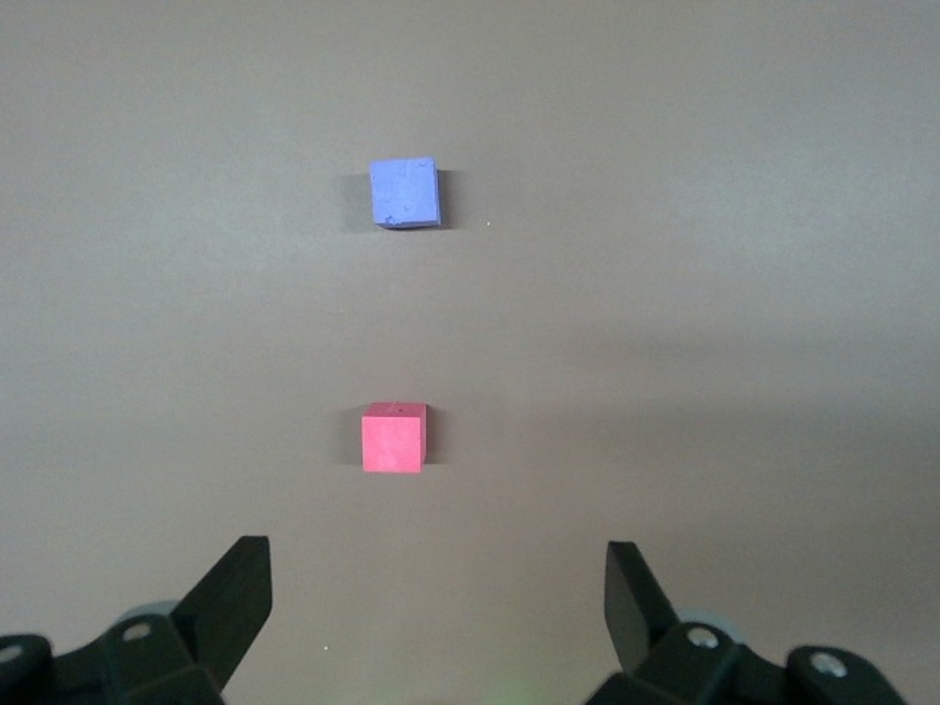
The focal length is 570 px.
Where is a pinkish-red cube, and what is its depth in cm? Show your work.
Pixel: (394, 436)
Opposite edges: (393, 403), (393, 473)
Size in pixels = 473 − 403 = 70 px
Real size ≈ 7.4 cm
Distance = focal length × real size ÷ size in pixels = 570 × 7.4 ÷ 70 = 60.3 cm
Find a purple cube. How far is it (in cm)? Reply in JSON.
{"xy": [407, 196], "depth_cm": 54.1}
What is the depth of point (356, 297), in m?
0.61
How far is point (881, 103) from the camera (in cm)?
58.1
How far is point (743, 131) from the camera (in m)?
0.59
